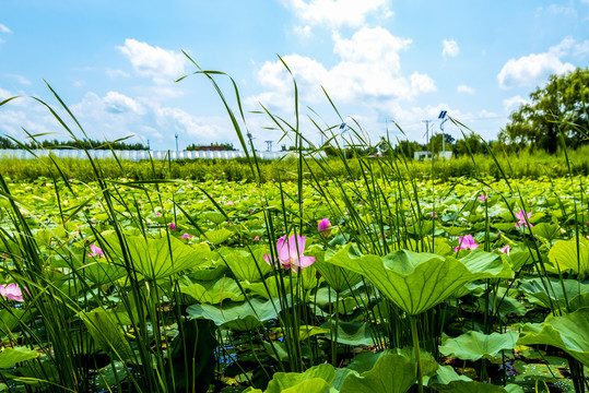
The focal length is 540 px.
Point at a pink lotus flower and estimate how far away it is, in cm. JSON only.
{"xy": [291, 253], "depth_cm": 202.5}
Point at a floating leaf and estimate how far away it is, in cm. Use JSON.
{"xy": [420, 275], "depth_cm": 151.3}
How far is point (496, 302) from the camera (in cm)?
243.6
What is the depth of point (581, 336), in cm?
161.6
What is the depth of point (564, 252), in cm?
221.9
